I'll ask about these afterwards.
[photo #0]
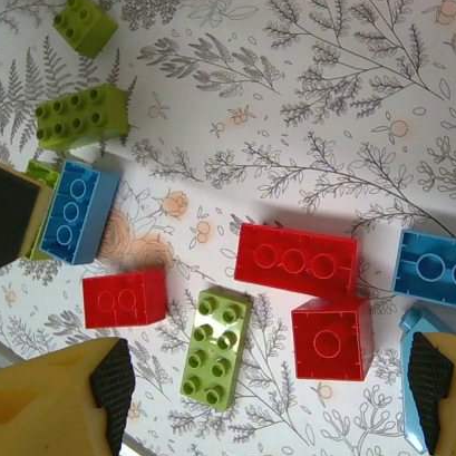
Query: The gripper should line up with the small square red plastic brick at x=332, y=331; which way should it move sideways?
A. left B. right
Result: B
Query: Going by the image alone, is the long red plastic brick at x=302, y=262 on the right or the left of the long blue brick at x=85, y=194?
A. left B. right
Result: B
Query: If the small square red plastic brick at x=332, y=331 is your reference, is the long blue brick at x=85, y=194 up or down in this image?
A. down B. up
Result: B
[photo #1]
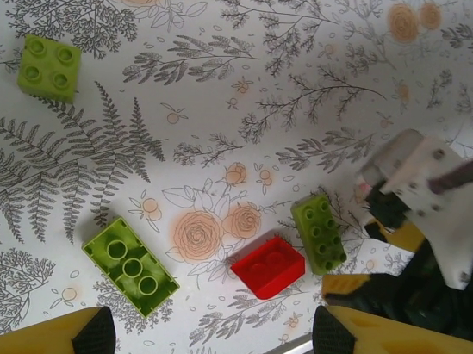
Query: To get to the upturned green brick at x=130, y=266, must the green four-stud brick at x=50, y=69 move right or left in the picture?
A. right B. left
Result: A
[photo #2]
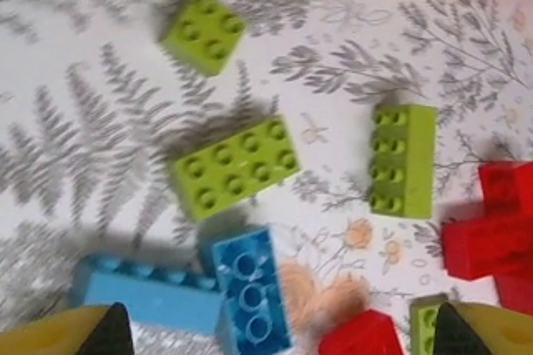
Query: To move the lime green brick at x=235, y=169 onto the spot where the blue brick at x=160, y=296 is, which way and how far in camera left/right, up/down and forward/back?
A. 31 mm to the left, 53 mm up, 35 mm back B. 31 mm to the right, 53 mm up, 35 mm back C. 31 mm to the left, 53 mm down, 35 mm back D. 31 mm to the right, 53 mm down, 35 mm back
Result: C
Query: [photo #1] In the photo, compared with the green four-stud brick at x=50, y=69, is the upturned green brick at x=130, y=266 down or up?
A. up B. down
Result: B
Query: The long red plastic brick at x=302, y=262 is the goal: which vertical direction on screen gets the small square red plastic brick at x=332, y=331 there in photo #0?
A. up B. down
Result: A
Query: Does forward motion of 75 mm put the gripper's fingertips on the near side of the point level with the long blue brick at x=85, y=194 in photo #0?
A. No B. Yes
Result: B
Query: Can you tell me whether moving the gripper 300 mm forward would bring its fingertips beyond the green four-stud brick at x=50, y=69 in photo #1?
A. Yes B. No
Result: A
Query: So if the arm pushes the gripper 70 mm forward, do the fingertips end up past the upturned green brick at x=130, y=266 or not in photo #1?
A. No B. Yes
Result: A
